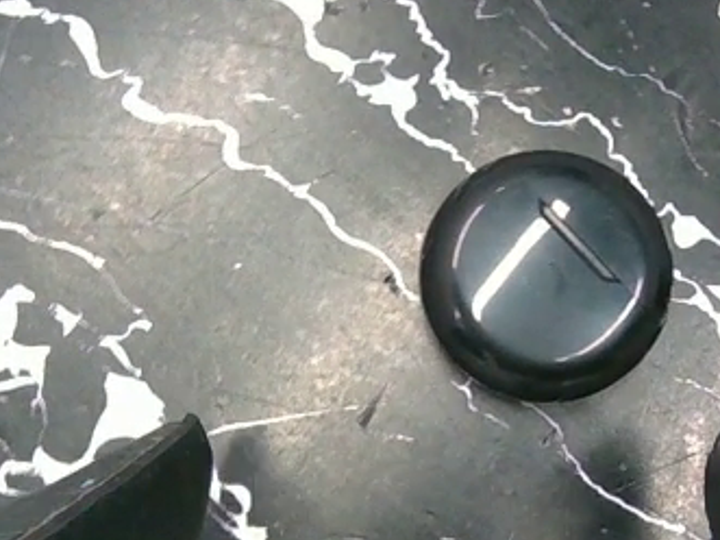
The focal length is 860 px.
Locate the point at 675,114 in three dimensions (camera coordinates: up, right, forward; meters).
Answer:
(0.034, 0.068, 0.181)

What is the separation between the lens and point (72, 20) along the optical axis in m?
0.20

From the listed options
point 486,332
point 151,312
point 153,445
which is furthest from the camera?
point 151,312

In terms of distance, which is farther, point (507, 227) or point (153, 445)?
point (507, 227)

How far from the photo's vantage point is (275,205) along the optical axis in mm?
184

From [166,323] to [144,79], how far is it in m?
0.05

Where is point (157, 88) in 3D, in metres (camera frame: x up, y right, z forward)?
(0.038, -0.042, 0.192)

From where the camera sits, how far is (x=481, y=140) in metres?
0.18

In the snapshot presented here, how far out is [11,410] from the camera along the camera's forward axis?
18.0 cm

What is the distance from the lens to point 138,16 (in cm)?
19.5

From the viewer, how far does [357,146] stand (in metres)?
0.18

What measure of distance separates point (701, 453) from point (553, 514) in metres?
0.03

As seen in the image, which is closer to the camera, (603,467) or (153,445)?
(153,445)

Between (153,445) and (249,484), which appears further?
(249,484)

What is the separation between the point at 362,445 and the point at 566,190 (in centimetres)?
6.5

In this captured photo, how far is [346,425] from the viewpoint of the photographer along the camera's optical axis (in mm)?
173

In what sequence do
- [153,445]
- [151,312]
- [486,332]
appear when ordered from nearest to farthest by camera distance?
1. [153,445]
2. [486,332]
3. [151,312]

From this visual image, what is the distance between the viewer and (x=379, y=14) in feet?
0.63

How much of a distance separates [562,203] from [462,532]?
2.68 inches

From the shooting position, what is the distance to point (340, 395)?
0.17 meters

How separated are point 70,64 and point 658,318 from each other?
0.440ft

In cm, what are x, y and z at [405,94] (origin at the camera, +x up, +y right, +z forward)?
(3.7, 1.0, 18.7)

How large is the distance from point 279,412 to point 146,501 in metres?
0.05
